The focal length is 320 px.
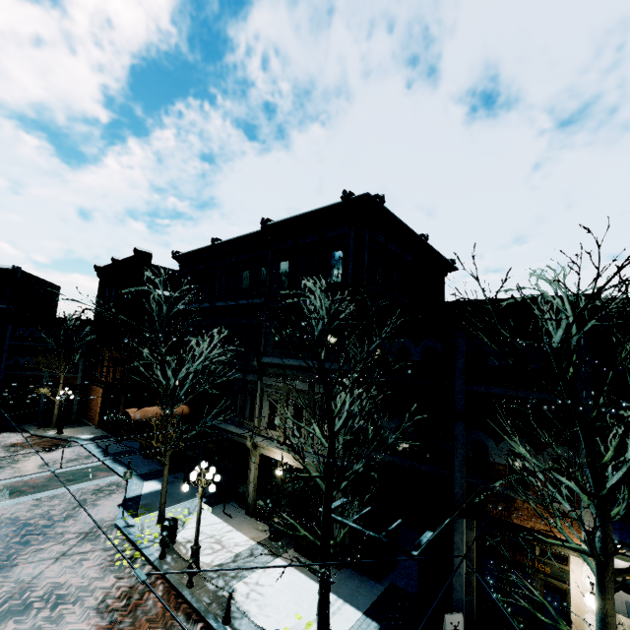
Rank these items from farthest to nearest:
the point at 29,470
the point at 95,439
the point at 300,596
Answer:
the point at 95,439 > the point at 29,470 > the point at 300,596

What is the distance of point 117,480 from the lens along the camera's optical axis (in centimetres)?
1805

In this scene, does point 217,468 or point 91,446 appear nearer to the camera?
point 217,468

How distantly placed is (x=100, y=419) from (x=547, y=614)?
1242 inches

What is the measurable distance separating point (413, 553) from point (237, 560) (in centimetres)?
750

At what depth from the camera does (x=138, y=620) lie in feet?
29.9

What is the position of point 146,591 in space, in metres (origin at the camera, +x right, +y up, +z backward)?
(-5.47, -8.94, -10.20)

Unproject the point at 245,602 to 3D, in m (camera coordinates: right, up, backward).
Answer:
(-2.16, -8.95, -9.80)

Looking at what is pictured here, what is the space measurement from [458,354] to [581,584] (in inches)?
244

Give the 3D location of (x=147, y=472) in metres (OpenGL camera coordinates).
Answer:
(-10.22, -9.56, -19.19)

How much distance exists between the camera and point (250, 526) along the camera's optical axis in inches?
553

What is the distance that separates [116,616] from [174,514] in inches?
215

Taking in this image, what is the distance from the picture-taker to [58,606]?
9.40 m

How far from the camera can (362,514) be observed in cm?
941

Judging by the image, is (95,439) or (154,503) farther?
(95,439)

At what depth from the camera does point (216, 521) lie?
14.3 metres

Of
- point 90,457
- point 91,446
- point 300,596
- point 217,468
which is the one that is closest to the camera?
point 300,596

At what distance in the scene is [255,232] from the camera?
16.9m

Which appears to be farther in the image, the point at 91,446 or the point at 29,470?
the point at 91,446

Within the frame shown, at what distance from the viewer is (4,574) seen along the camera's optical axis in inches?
414

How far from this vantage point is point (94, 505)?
1524 cm

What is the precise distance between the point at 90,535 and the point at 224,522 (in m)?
5.31

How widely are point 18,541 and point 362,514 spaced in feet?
44.4
